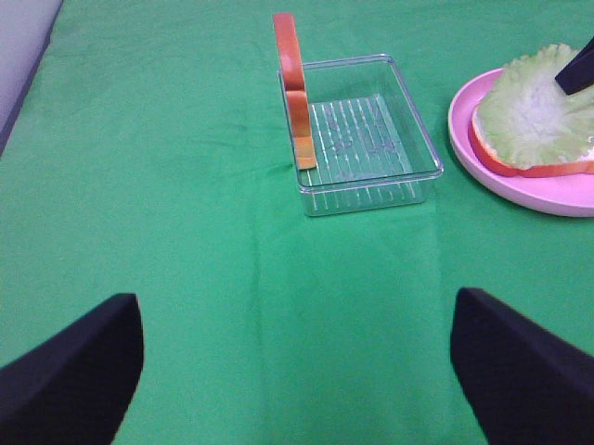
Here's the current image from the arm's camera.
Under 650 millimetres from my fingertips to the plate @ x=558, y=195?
yes

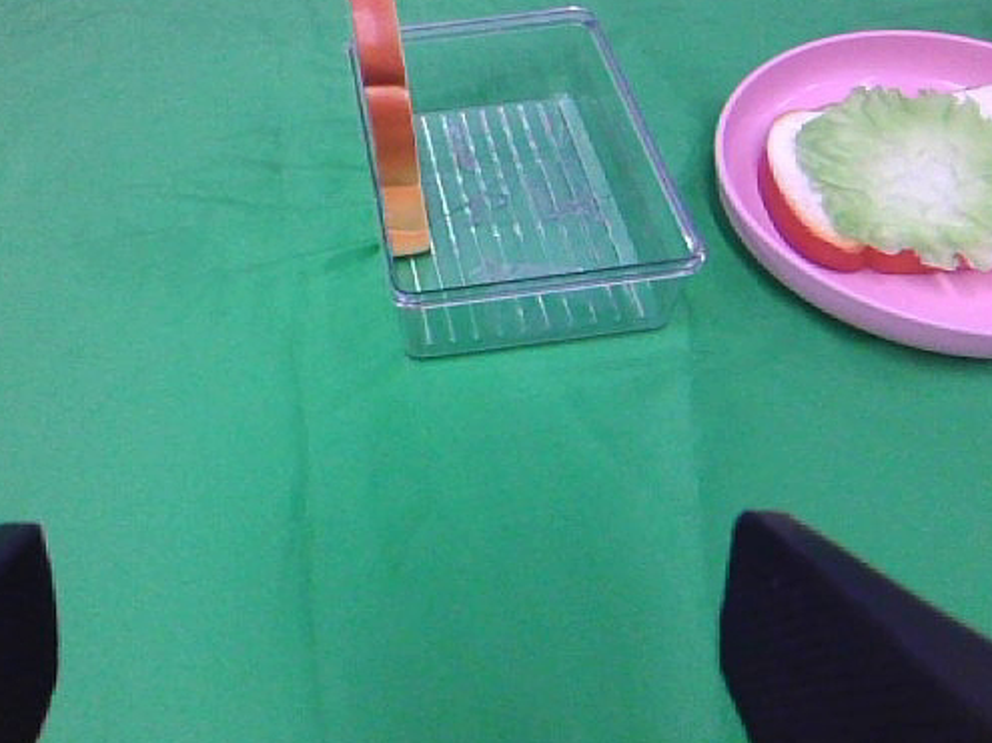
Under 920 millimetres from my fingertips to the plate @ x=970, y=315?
yes

